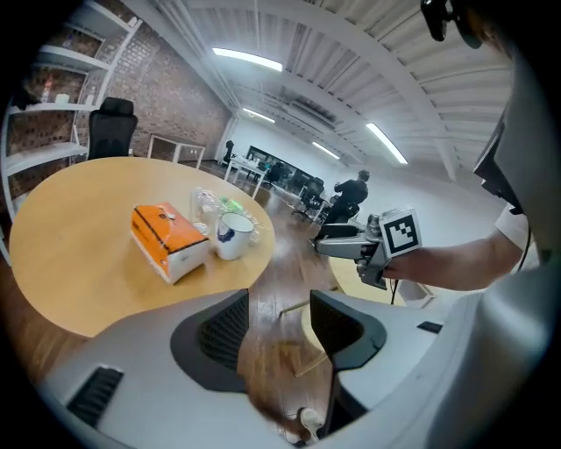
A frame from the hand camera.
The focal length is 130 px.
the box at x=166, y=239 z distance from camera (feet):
0.5
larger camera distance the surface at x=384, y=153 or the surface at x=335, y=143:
surface at x=335, y=143
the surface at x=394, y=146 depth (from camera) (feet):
5.7
